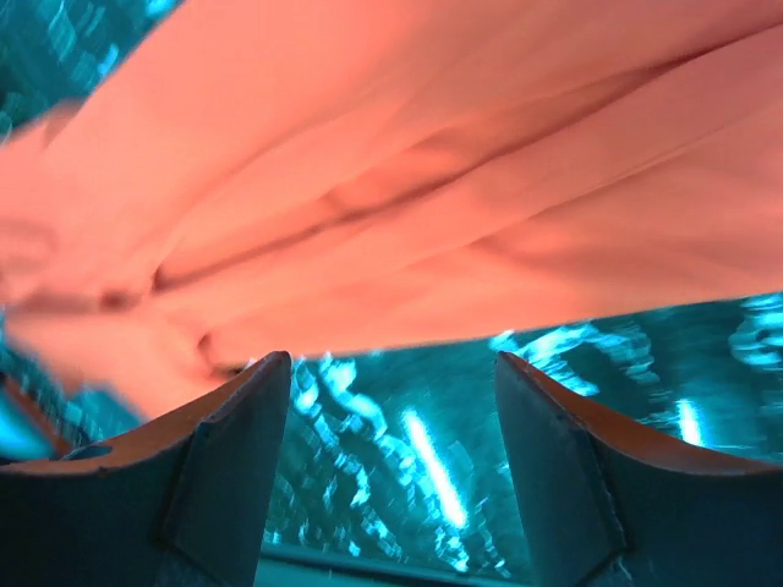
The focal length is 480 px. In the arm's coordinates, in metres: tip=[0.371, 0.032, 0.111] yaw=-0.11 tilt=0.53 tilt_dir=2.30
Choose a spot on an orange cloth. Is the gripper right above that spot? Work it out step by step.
Orange cloth: at (306, 176)
Spot straight below the gripper: (472, 246)
Offset right in the image ≈ -0.079 m
Offset up in the image ≈ 0.027 m
Image right, in the arm's axes = (cos(yaw), sin(yaw)) = (cos(-0.11), sin(-0.11)) = (0.994, -0.110)
Image up, in the arm's axes = (-sin(yaw), cos(yaw)) = (0.110, 0.994)
Move = offset right * image right + offset up * image up = -0.079 * (0.994, -0.110) + 0.027 * (0.110, 0.994) = (-0.076, 0.036) m
Goal = tip + move = (0.371, 0.032) + (-0.076, 0.036) = (0.295, 0.068) m
Distance to move = sqrt((-0.076)^2 + 0.036^2) = 0.084 m
Lined up (within 0.02 m)? 0.084 >= 0.02, so no
